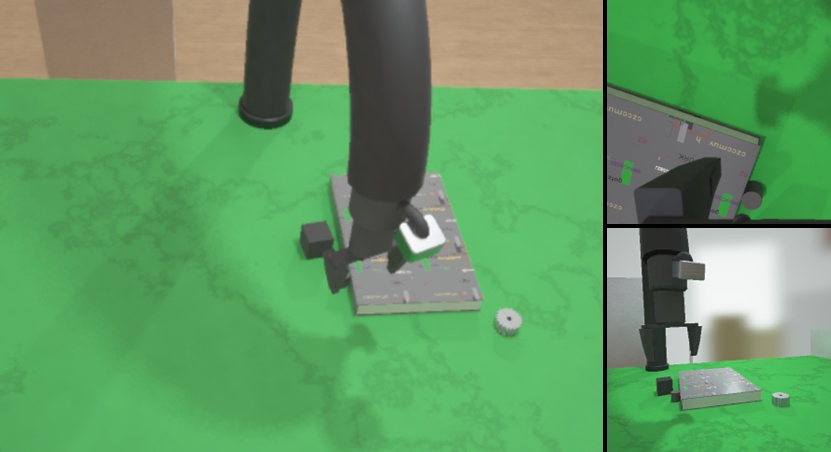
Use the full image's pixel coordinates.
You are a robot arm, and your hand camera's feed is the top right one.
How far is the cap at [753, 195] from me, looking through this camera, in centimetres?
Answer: 22.7 centimetres or so.
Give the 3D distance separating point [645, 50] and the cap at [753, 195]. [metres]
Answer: Best guess: 0.160 metres.
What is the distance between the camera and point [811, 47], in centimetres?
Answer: It's 20.4 centimetres away.
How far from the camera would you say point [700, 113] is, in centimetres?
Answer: 24.0 centimetres, roughly.
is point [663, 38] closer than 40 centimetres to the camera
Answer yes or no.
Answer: Yes.
